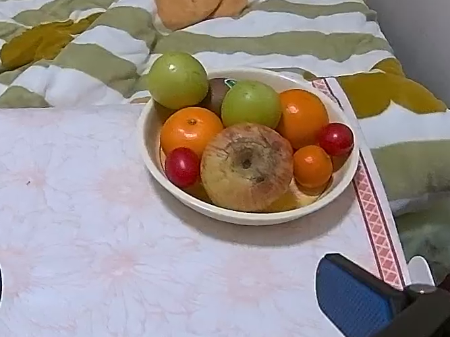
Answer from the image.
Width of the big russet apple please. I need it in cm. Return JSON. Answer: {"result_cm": 7.1}
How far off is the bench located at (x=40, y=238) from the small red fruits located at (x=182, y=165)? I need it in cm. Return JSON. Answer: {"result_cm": 13.1}
